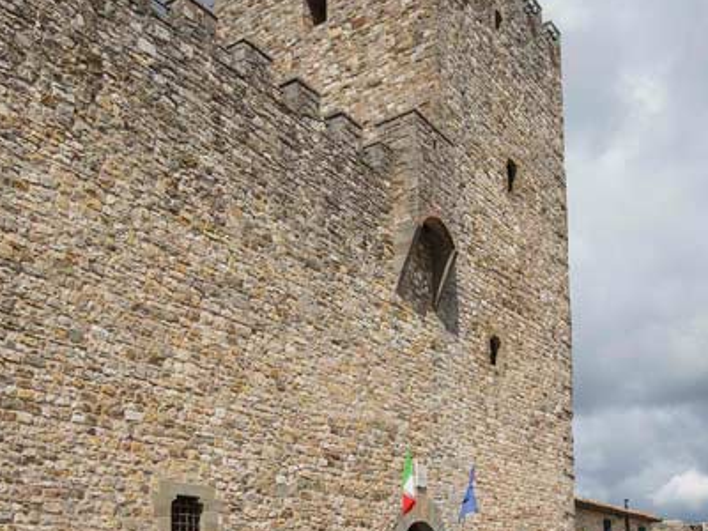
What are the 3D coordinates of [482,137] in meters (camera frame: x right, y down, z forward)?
(2.17, -2.17, 19.87)

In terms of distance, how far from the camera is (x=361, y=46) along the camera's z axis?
19352mm

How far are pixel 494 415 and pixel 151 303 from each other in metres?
8.57

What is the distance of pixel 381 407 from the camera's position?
16.7m

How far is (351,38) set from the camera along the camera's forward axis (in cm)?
1950

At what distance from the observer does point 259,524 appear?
13.9 meters

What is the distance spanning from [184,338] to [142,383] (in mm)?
911

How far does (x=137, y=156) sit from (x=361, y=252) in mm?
4877

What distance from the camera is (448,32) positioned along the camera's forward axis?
62.1 ft

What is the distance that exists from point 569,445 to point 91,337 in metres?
12.6

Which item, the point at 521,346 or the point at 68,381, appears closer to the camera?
the point at 68,381

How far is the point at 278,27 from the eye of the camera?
2045cm

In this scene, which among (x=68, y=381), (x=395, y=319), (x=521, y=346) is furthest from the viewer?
(x=521, y=346)

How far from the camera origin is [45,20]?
1172 centimetres

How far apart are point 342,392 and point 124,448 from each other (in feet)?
14.6

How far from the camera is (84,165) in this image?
470 inches

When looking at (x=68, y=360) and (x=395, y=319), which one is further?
(x=395, y=319)

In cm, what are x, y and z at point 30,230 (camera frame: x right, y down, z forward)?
(-313, -33, 1121)

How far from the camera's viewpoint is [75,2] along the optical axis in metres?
12.2

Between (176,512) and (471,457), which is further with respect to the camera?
(471,457)

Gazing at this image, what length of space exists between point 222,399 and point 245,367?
0.61m

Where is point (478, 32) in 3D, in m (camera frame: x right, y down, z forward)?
(2.15, -4.02, 20.21)

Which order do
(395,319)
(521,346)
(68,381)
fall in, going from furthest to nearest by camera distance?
(521,346), (395,319), (68,381)
